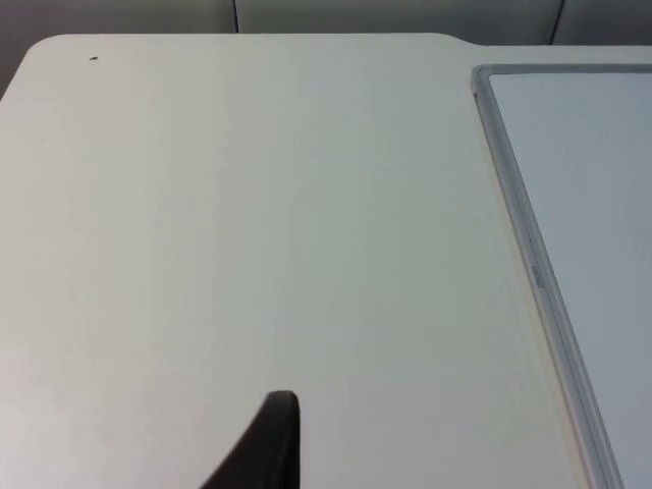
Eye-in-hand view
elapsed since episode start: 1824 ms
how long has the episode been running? 1824 ms
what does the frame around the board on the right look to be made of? Grey metal or plastic
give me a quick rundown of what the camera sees A mostly bare white tabletop fills the view, with a grey-framed white board lying along the right side. A dark gripper finger pokes in from the bottom edge. Grey panels with dark seams are visible behind the table.
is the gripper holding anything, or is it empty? Nothing visible in it, looks empty
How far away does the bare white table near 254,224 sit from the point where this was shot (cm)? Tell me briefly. Close to 53 cm.
